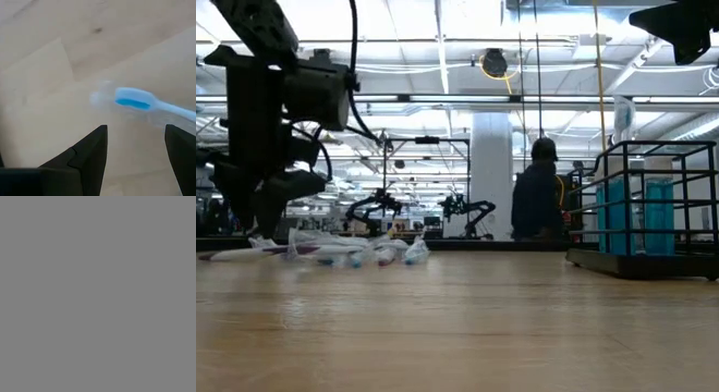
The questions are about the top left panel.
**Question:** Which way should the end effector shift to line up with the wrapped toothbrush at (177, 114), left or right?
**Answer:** Aligning the TCP with the wrapped toothbrush at (177, 114) requires a shift to the right.

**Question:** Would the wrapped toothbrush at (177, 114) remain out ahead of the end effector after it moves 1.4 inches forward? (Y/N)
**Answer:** N.

